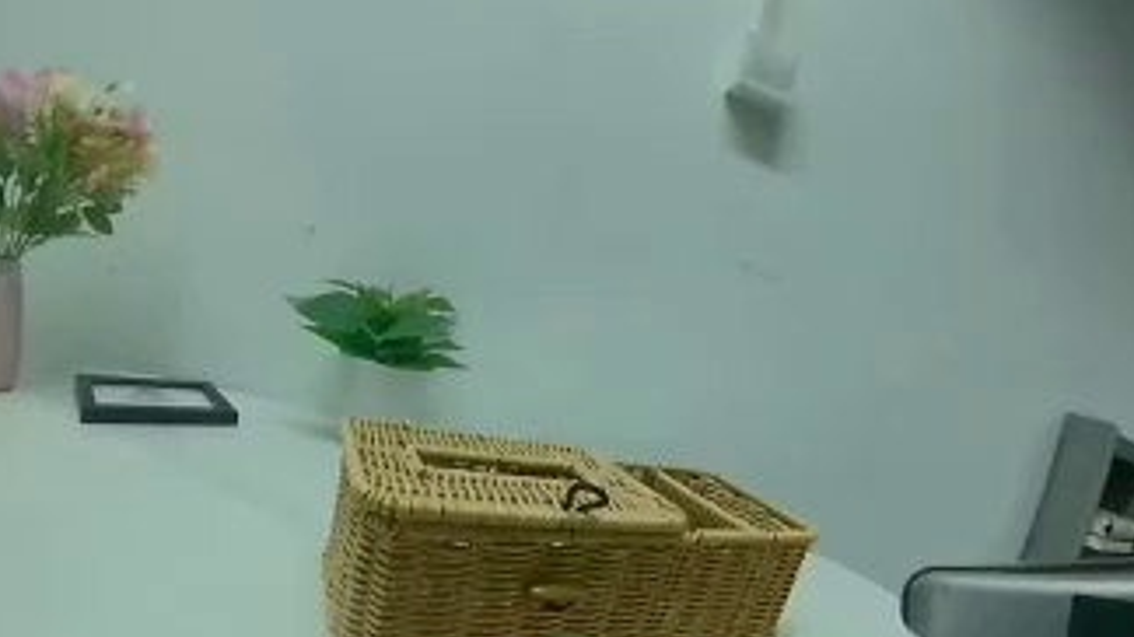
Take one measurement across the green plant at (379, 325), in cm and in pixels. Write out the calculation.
Actual size ~ 15.7 cm
Edge pixels: (304, 316), (453, 335)
Apparent size = sqrt((453 - 304)**2 + (335 - 316)**2) = 150 px
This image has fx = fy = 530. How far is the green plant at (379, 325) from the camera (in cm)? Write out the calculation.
Depth = focal length * actual size / apparent size = 530 * 15.7 / 150 = 55.5 cm
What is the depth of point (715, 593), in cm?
31.8
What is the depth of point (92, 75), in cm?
53.3
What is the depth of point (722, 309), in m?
0.74
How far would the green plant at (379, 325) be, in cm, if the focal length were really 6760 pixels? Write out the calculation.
Depth = focal length * actual size / apparent size = 6760 * 15.7 / 150 = 707.5 cm
